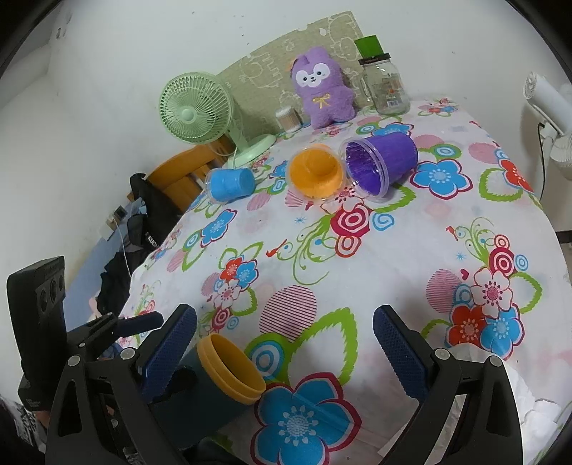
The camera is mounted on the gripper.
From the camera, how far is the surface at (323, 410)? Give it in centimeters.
about 12.3 cm
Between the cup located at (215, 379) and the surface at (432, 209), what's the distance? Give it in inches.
about 9.5 in
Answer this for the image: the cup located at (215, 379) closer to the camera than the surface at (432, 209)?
yes
